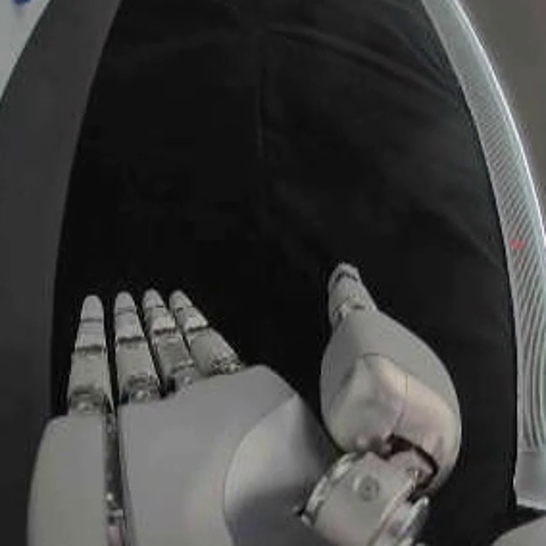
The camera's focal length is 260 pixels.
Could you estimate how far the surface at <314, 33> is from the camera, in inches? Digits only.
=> 33.3
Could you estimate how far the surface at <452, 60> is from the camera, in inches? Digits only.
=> 44.4
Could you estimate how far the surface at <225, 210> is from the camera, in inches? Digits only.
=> 24.9
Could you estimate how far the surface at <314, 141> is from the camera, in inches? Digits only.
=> 29.3
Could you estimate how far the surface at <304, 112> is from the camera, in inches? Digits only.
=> 29.7
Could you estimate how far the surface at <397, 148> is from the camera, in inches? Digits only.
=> 33.2
